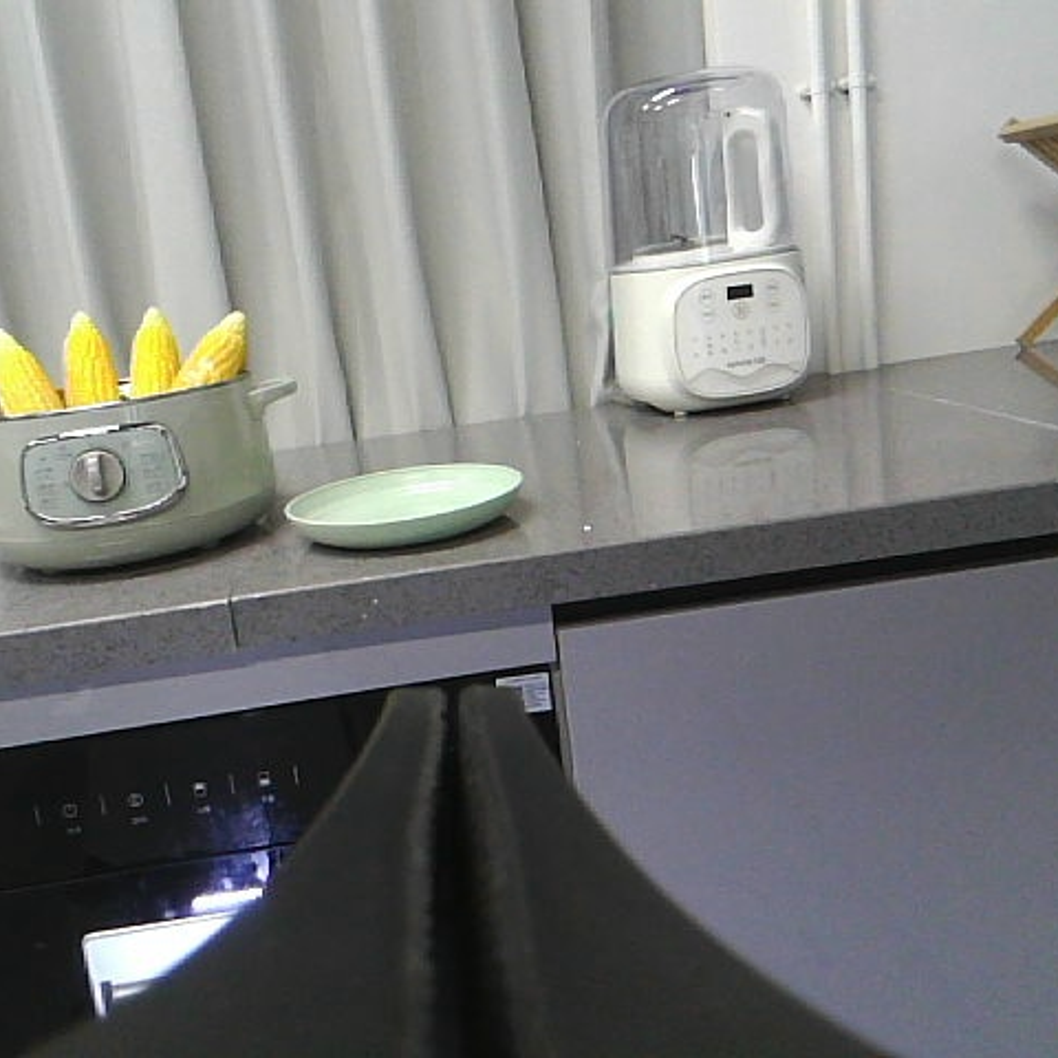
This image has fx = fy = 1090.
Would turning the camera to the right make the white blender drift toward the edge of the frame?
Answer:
no
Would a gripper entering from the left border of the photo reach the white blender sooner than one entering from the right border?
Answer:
no
